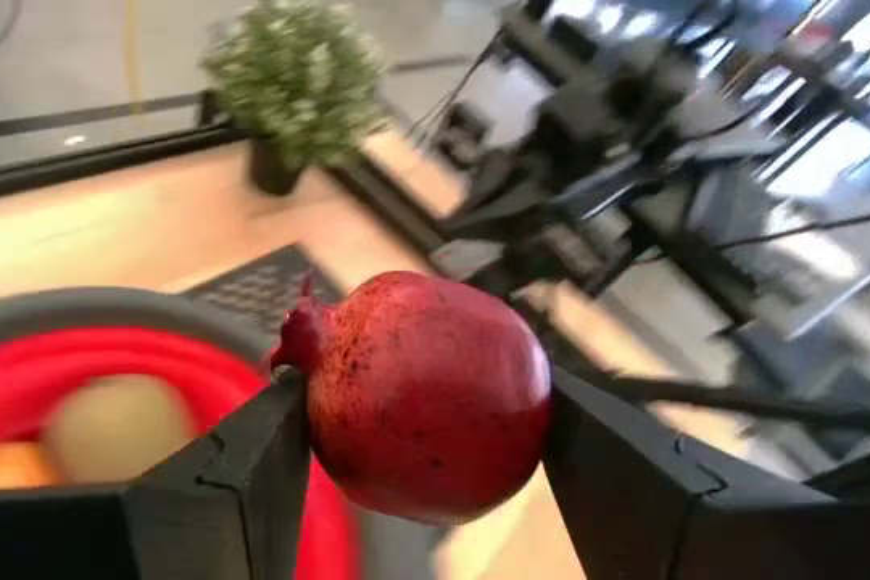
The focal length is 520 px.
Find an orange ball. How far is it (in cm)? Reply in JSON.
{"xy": [7, 466], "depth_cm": 18.9}
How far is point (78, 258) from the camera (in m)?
0.471
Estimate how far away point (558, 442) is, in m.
0.094
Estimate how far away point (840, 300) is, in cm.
91.6
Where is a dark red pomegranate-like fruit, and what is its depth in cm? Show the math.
Location: (422, 361)
Edge pixels: (383, 511), (432, 278)
Size in pixels = sqrt((432 - 383)^2 + (511 - 278)^2) = 238 px
Physical size: about 4.1 cm
Depth = focal length * physical size / size in pixels = 520 * 4.1 / 238 = 9.0 cm
